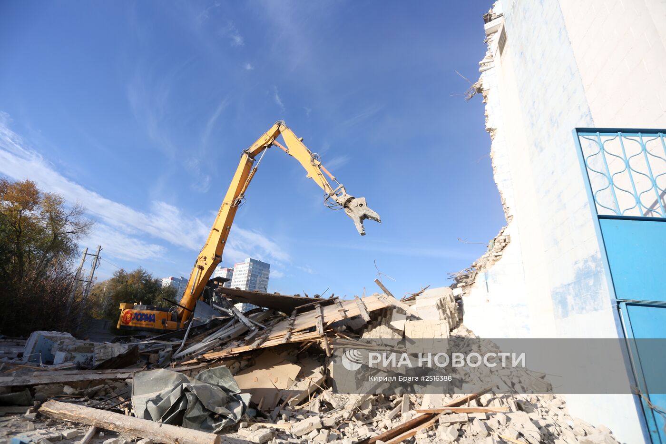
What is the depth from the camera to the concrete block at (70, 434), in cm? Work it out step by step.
Edge pixels: (61, 437), (79, 432)
Real span across the line of sight ≈ 23.1 cm
Span in the image = √((79 - 61)² + (437 - 432)²) = 19 px
Focal length ≈ 310 px
Depth = focal length × real span / span in the image = 310 × 23.1 / 19 = 376.9 cm
